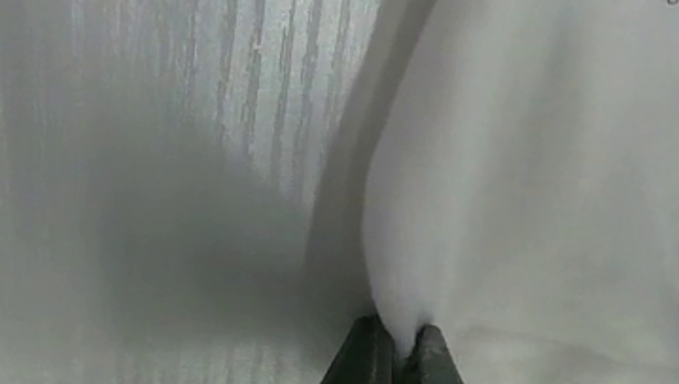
* **the surface at (536,36) distance from the surface at (640,157):** 0.040 m
* **depth reading for the surface at (479,91):** 0.132 m
* **farthest of the surface at (252,14) and the surface at (638,17):** The surface at (638,17)
* **nearer the camera, the surface at (536,36) or the surface at (470,341):** The surface at (536,36)
* **range to the surface at (640,157):** 0.157 m
* **the surface at (250,99) depth:** 0.120 m
* **the surface at (470,341)–the surface at (638,17) distance:** 0.067 m
